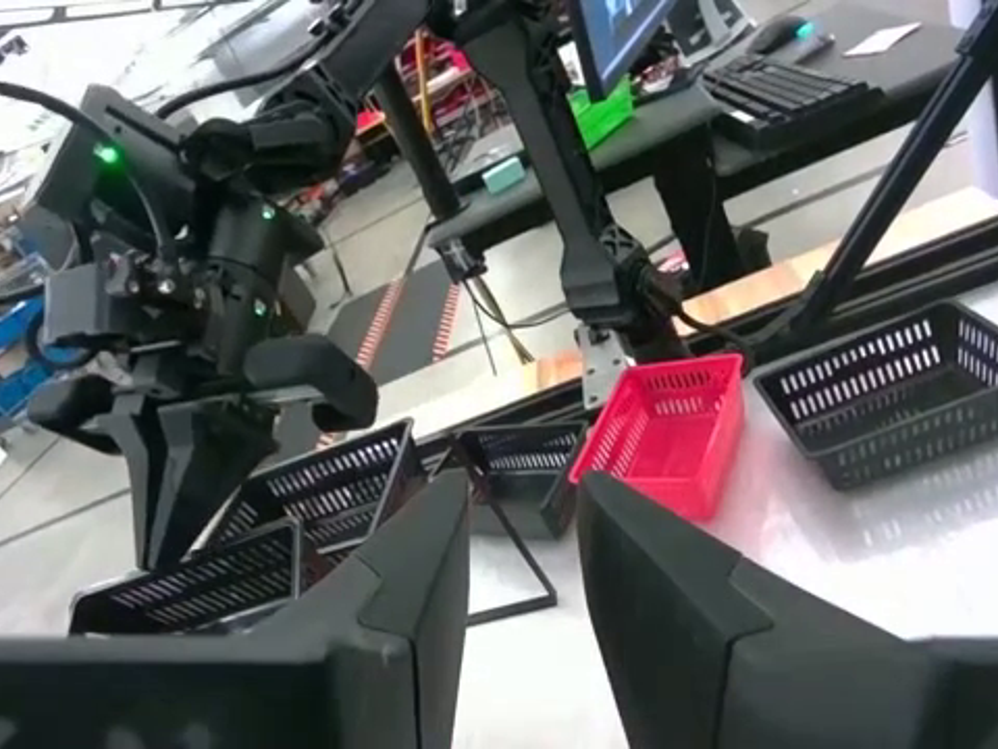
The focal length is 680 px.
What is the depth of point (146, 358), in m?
0.32
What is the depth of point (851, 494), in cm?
51.4
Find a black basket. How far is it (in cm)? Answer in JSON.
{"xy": [922, 385], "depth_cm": 56.3}
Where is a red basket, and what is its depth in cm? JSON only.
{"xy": [662, 440], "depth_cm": 66.1}
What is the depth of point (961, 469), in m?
0.49
